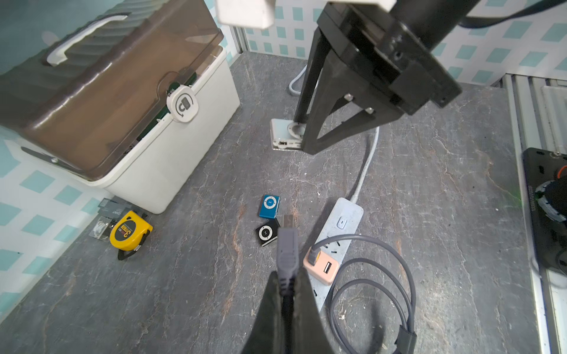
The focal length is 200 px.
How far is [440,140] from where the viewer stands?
393mm

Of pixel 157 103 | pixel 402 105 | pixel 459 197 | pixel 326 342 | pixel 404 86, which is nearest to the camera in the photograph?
pixel 326 342

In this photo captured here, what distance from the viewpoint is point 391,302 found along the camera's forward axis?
0.891ft

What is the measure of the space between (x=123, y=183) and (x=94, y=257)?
0.178 m

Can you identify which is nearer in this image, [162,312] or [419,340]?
[419,340]

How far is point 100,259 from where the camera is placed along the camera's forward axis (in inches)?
13.82

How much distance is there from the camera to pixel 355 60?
0.366ft

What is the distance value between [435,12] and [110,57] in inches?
13.37

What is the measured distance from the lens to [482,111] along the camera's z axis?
416 millimetres

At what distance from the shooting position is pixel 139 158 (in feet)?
0.974

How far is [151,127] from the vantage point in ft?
1.004

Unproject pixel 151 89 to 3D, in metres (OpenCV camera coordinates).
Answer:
(-0.200, -0.114, 0.294)

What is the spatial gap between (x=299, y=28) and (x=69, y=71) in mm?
537

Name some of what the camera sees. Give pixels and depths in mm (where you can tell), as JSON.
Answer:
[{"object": "grey cable plug", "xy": [288, 244]}, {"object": "pink charger", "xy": [322, 266], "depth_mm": 238}, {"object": "power strip", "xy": [342, 221], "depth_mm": 306}]

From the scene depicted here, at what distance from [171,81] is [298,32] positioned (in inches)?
17.14

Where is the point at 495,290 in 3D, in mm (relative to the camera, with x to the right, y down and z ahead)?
(278, 149, 263)

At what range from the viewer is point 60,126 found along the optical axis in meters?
0.222

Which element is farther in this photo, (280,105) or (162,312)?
(280,105)
